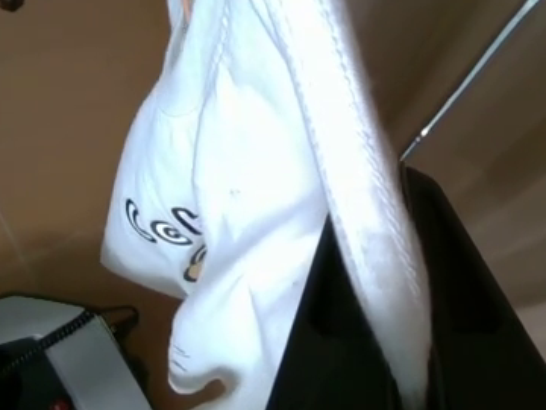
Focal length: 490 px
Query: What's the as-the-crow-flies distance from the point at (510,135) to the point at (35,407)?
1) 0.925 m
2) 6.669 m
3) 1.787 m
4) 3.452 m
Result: 1)
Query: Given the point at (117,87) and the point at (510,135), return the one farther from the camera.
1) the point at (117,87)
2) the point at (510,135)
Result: 1)
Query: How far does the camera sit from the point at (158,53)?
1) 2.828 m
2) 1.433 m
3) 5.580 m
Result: 2)
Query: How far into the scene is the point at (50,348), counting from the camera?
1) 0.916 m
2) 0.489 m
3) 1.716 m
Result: 1)
